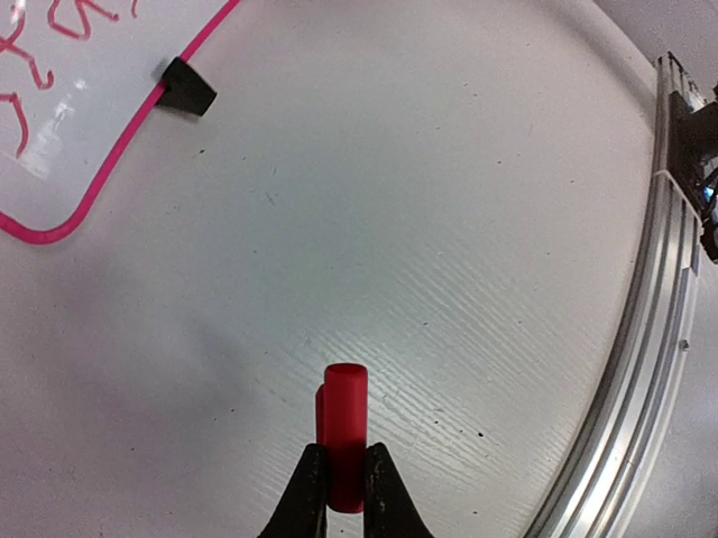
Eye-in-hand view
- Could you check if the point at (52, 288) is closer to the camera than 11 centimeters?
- no
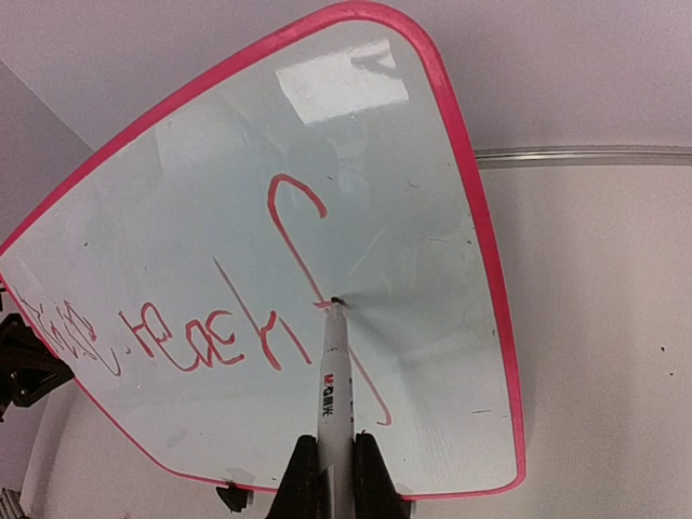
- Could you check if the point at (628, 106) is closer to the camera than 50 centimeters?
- yes
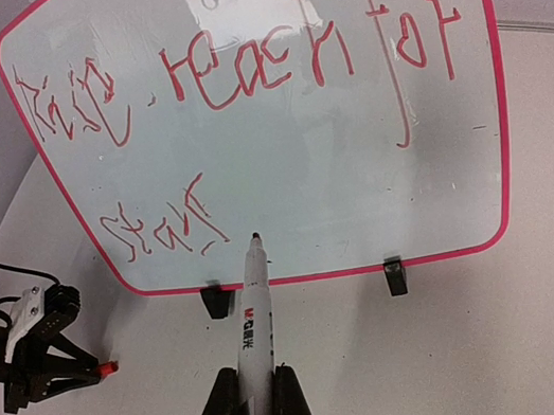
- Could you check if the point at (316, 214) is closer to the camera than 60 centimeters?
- yes
